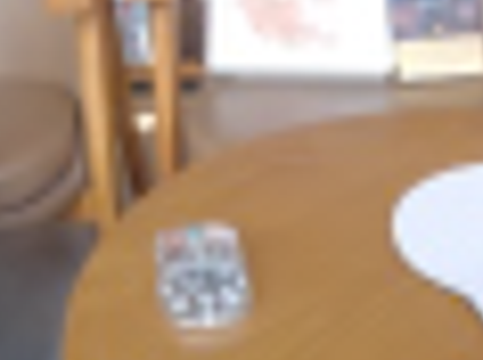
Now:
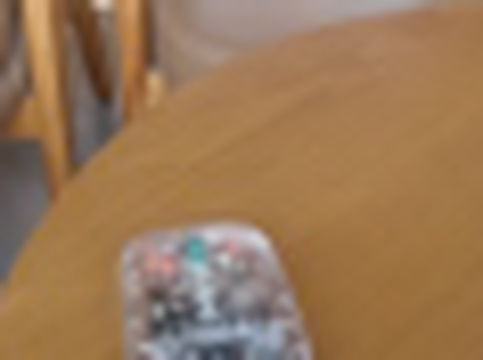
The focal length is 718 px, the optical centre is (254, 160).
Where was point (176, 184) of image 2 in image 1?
[188, 211]
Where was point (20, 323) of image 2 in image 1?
[99, 271]
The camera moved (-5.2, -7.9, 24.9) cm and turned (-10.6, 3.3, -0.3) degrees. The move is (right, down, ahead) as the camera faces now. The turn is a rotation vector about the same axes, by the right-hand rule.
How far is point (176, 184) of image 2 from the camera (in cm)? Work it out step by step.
Match in image 1: (188, 211)
Lens distortion: small
With the camera's turn undone = (188, 211) rotated by (10.6, -3.3, 0.3) degrees = (146, 77)
Shift in y = 77 − 184 = -107 px
Pixels from centre = 77 − 160 = -83 px
Depth = (focal length × move down − pixels from centre × move ahead) ÷ shift = (718 × (-7.9) − (-83) × 24.9) ÷ (-107) = (-5672.2 − (-2066.7)) ÷ (-107) = -3605.5 ÷ (-107) = 33.7 cm
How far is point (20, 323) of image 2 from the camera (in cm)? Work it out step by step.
Match in image 1: (99, 271)
Lens distortion: too large to triangulate
Depth by eye ≈ 27.1 cm
